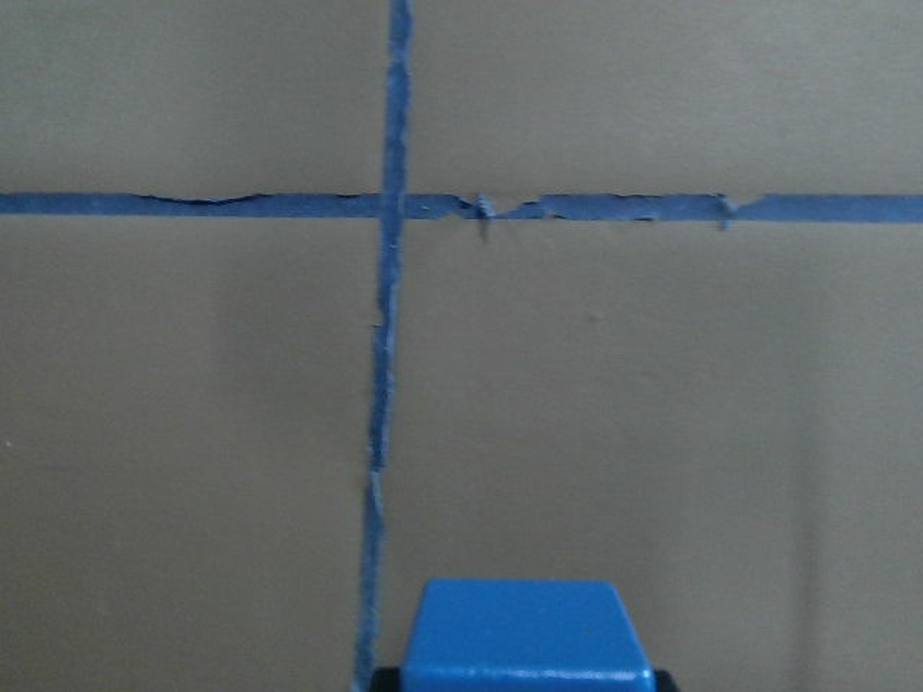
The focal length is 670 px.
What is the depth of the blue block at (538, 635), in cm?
13.8
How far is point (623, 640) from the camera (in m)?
0.136
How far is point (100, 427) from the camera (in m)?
0.283
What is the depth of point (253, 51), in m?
0.283
